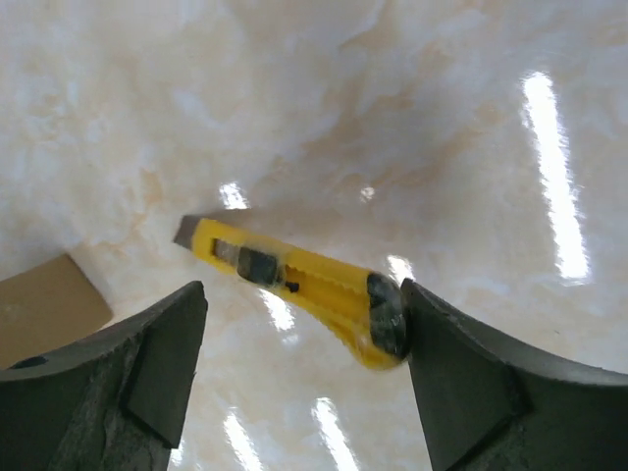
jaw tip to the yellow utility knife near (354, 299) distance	0.029 meters
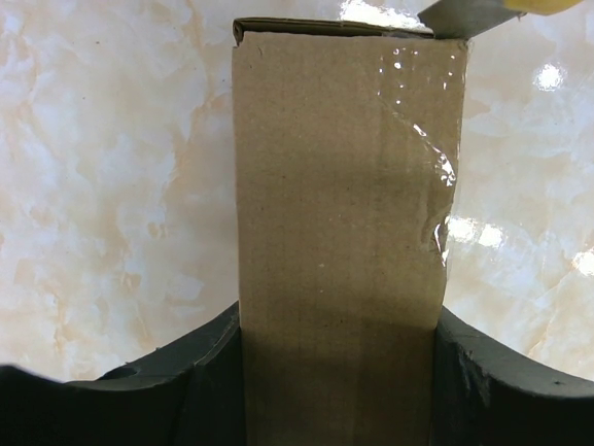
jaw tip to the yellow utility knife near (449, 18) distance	0.097 meters
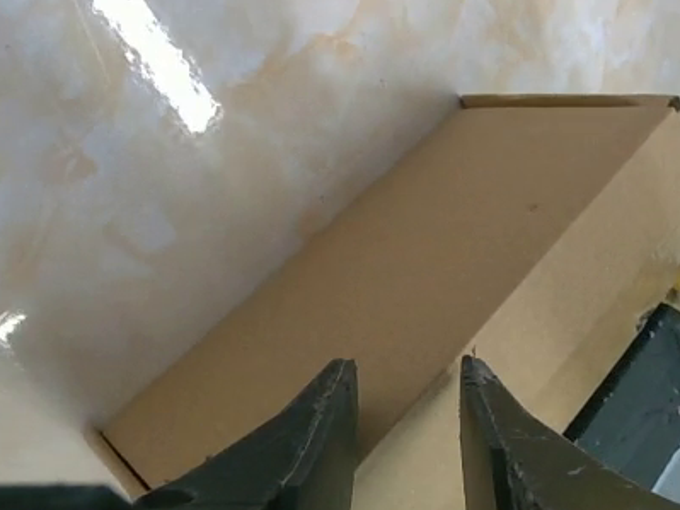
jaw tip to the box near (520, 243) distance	0.051 meters
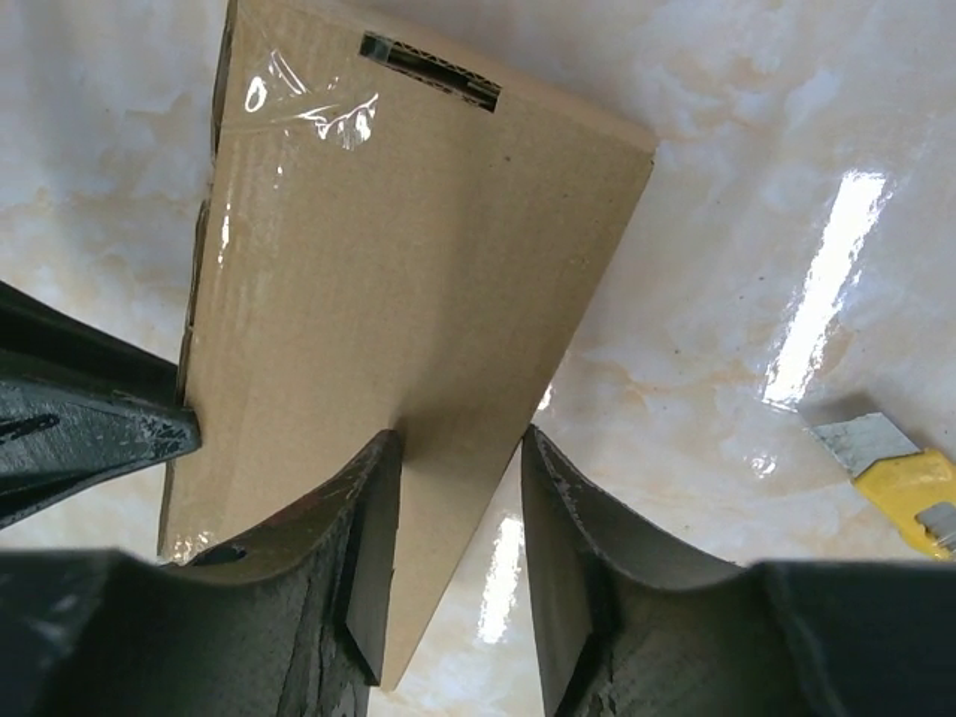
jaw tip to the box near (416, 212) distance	0.058 meters
